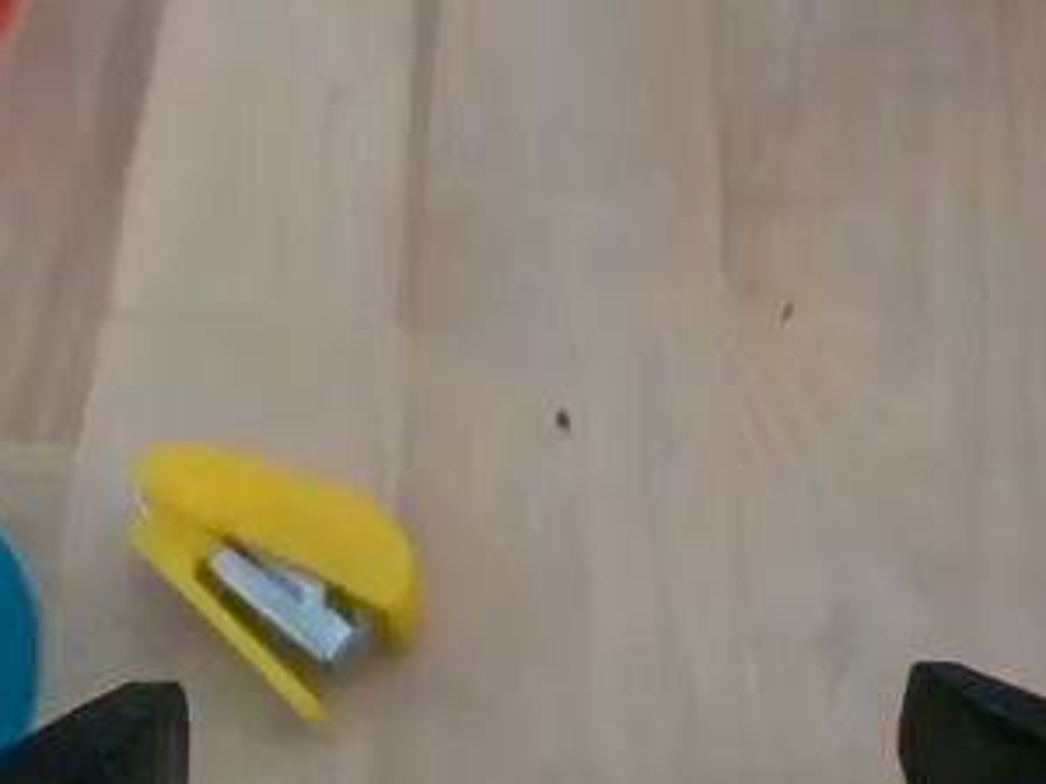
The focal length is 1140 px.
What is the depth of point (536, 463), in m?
0.160
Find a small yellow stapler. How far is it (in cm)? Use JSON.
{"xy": [274, 575], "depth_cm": 14.1}
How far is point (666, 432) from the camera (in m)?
0.161
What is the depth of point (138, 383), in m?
0.167
